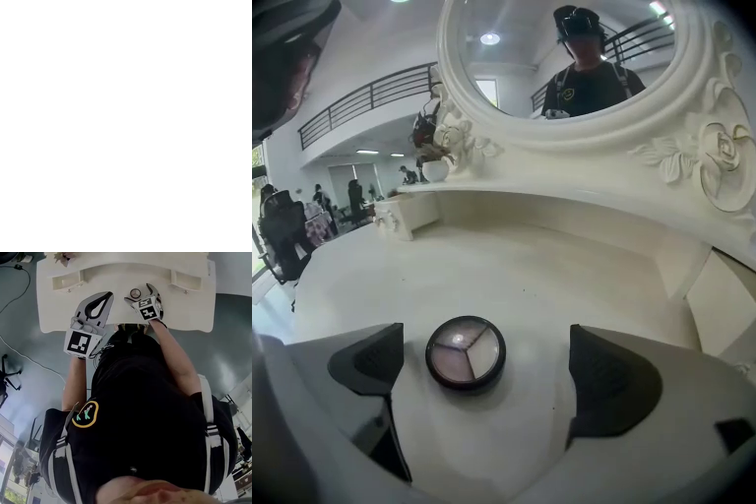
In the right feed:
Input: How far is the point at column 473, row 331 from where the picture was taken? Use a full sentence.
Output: The depth of the point at column 473, row 331 is 9.3 centimetres.
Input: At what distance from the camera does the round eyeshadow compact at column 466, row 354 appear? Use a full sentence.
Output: The camera's distance to the round eyeshadow compact at column 466, row 354 comes out to 8.1 centimetres.
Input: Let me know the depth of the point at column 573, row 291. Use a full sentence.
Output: In this image, the depth of the point at column 573, row 291 is roughly 14.2 centimetres.
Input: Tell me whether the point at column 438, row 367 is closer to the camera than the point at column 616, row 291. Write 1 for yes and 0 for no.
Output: 1
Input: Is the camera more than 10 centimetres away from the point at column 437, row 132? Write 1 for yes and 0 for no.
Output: 1
